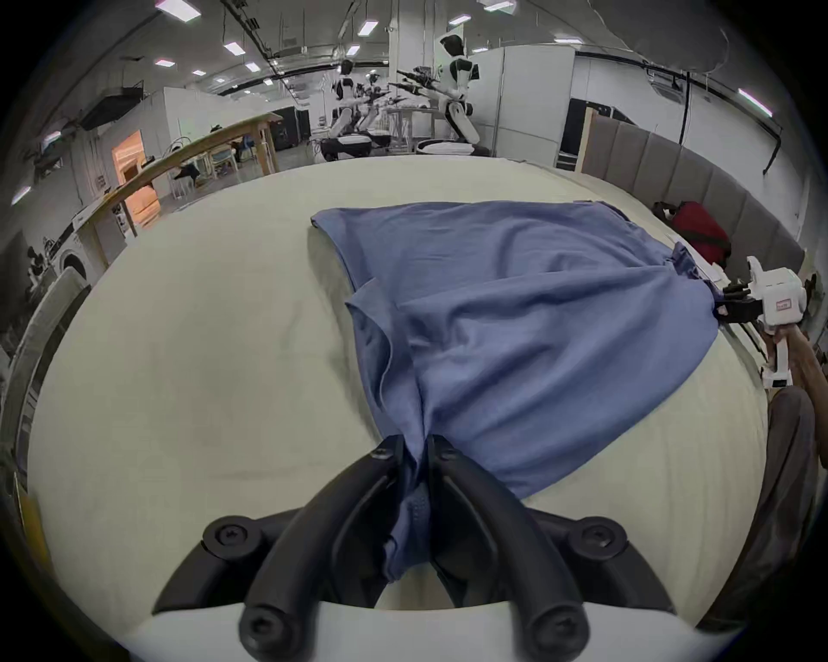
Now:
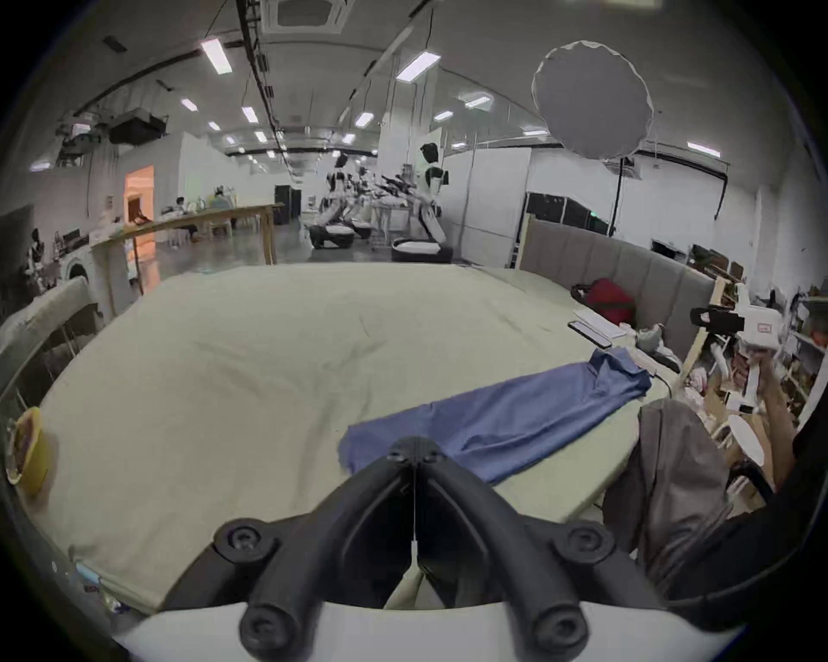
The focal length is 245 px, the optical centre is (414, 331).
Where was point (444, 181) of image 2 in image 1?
[473, 75]
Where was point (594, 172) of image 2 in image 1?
[636, 90]
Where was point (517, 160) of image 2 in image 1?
[557, 58]
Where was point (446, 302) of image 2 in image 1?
[518, 197]
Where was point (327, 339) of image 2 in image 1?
[302, 270]
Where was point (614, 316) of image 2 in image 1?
[706, 252]
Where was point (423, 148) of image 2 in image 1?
[444, 40]
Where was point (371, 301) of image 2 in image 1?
[394, 194]
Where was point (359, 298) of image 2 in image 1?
[375, 191]
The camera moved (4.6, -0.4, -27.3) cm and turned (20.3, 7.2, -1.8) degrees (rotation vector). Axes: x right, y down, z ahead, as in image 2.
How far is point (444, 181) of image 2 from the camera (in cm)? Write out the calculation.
In image 1: (473, 75)
Lens distortion: too large to triangulate
Depth: about 241.0 cm
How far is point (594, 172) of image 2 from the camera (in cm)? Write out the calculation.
In image 1: (636, 90)
Lens distortion: too large to triangulate
Depth: about 440.8 cm
